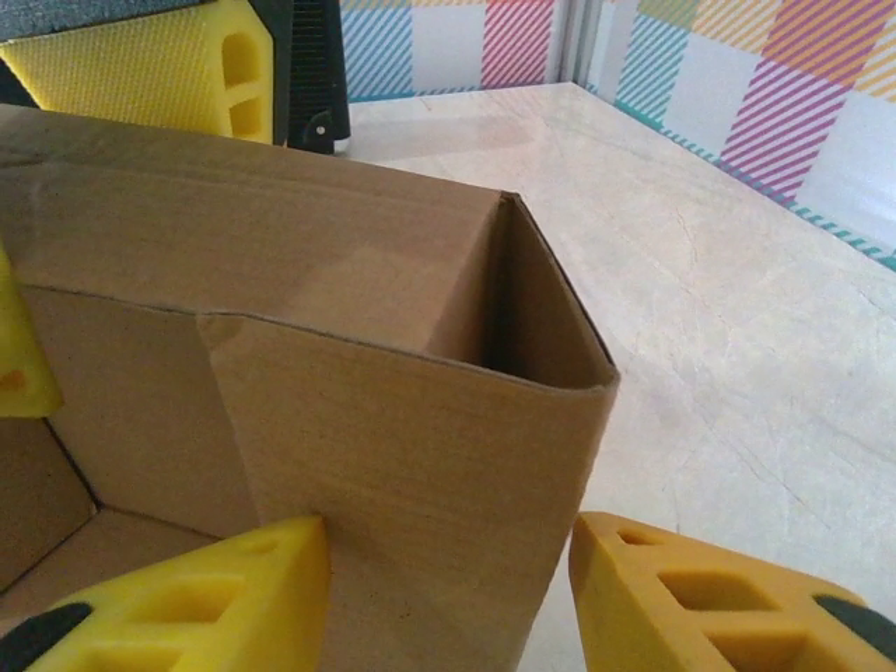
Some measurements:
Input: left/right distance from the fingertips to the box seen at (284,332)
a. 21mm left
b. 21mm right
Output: a. 21mm left
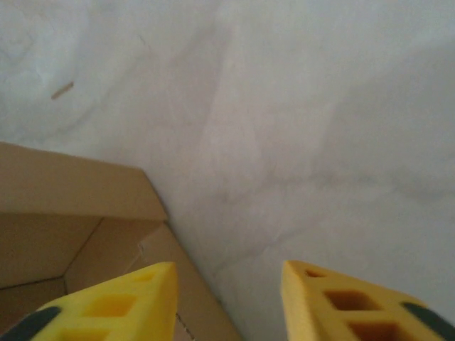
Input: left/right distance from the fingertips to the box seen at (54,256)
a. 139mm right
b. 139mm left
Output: b. 139mm left
